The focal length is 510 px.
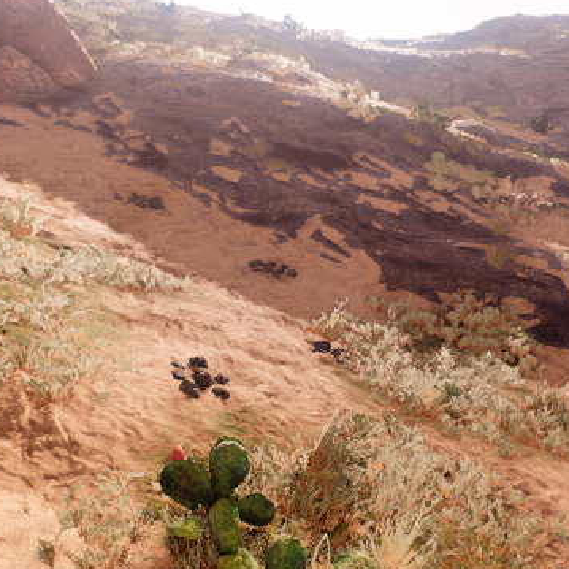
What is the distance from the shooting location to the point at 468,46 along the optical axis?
30003 mm

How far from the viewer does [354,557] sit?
1.85 meters

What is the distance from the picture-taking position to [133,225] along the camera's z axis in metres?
7.30

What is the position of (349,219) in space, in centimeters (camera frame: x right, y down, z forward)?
(115, -110, 880)

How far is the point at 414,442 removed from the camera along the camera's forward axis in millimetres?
3172

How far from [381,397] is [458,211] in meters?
6.21

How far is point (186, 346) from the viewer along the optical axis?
161 inches

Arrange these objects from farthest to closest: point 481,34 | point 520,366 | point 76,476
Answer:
1. point 481,34
2. point 520,366
3. point 76,476

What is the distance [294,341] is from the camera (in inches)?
191

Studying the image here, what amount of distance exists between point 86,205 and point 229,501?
666 cm

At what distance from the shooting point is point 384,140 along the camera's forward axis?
11.7m

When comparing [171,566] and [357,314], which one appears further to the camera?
[357,314]

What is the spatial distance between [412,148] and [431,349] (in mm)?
7532

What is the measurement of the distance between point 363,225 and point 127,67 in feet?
29.1

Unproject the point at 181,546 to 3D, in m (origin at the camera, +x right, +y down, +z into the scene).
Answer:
(-0.40, 1.03, 1.96)

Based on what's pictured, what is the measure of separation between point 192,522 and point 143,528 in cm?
25

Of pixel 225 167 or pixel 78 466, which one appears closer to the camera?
pixel 78 466

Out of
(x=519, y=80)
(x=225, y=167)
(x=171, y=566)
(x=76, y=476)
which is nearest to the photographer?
(x=171, y=566)

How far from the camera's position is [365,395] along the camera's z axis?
405 cm

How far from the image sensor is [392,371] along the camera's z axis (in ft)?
14.1

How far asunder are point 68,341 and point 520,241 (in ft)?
24.3

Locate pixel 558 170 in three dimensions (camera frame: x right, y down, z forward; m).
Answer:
(6.47, -2.67, 11.58)
